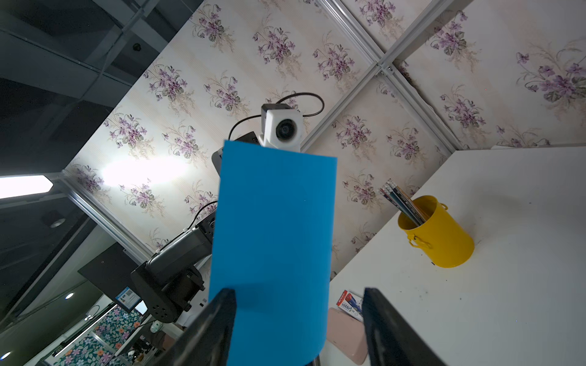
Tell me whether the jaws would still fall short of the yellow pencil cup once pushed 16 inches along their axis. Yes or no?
No.
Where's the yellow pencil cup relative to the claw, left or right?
Right.
